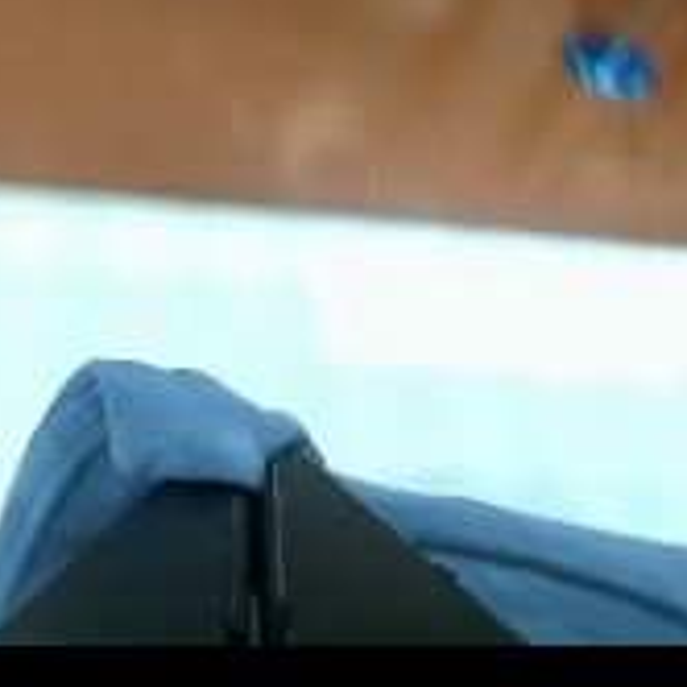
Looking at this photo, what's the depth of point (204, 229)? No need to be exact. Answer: about 71 cm
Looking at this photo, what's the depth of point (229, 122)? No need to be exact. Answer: about 78 cm
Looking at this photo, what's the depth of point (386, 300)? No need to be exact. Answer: about 73 cm
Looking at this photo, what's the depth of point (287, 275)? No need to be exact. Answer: about 71 cm
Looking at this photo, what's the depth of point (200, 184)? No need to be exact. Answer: about 74 cm
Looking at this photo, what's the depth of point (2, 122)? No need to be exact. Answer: about 71 cm
